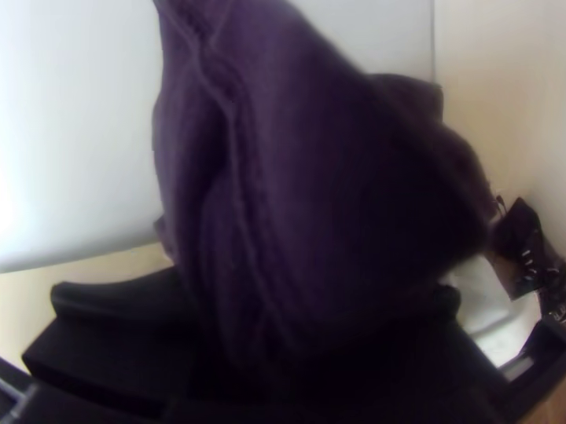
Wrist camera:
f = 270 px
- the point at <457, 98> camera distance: 0.480 m
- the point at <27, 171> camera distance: 0.374 m
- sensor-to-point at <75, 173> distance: 0.414 m
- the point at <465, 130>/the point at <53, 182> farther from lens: the point at <465, 130>
